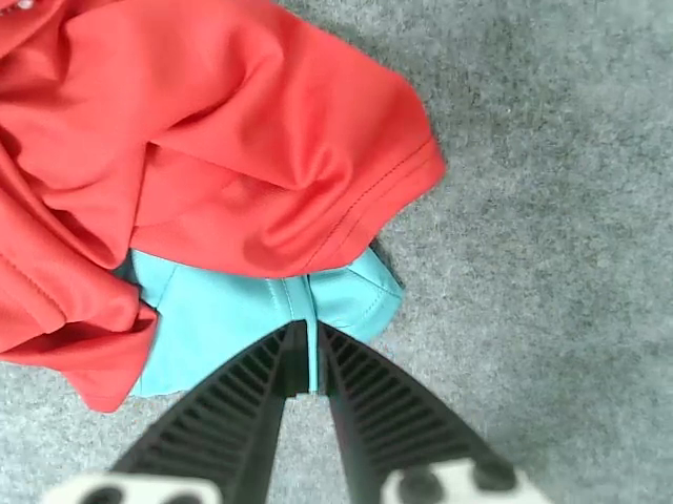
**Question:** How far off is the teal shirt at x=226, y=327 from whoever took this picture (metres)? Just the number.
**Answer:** 0.218

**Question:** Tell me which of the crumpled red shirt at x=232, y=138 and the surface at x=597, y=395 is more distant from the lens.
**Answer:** surface at x=597, y=395

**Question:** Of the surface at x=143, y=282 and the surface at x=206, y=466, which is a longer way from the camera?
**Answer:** surface at x=143, y=282

